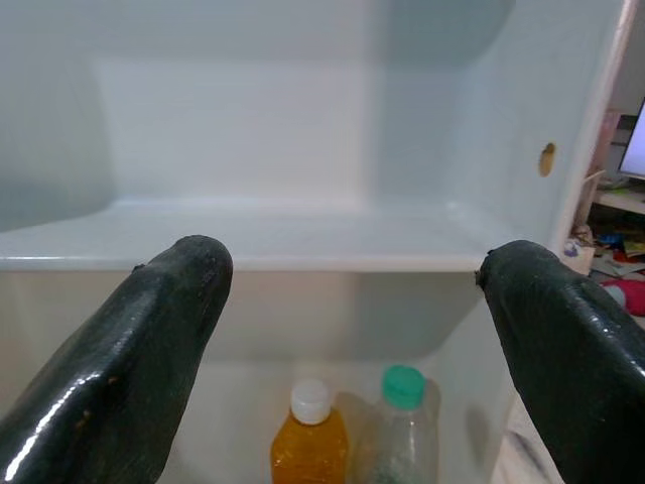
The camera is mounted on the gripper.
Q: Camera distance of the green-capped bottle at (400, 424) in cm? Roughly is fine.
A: 29 centimeters
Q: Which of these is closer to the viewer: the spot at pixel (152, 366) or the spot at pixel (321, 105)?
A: the spot at pixel (152, 366)
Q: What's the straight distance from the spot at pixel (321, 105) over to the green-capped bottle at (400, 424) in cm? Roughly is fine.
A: 23 centimeters
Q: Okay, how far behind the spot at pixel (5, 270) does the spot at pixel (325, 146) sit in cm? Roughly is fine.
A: 5 centimeters
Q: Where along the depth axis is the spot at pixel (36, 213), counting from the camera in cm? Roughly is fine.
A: 23 centimeters
